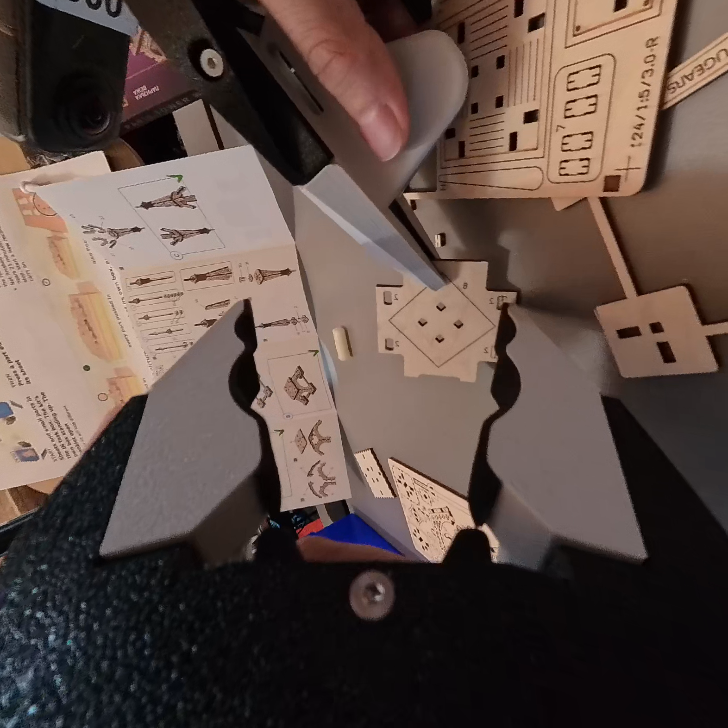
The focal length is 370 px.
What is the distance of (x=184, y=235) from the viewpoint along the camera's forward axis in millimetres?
303

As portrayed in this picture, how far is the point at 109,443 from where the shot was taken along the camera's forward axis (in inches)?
3.10

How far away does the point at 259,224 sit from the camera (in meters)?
0.295

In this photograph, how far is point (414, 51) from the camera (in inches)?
3.98

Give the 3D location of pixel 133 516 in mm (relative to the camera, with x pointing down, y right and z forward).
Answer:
(25, -39, 66)

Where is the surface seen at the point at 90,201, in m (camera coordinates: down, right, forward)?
(-0.122, -0.201, 0.273)

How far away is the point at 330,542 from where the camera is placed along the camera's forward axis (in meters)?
0.112

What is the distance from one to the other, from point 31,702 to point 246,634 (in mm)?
25

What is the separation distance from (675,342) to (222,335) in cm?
13.2

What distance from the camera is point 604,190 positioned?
0.328 ft

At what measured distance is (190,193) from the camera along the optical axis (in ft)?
0.886

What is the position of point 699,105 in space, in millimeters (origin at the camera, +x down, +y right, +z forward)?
(-62, 80, 82)

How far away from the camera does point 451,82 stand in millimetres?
103

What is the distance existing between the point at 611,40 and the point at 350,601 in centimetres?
13.5

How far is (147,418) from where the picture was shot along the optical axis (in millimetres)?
84

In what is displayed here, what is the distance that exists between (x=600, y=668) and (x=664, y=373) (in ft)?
0.317

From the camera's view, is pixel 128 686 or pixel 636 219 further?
pixel 636 219

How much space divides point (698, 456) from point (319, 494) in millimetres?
331

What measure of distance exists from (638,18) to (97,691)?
156mm
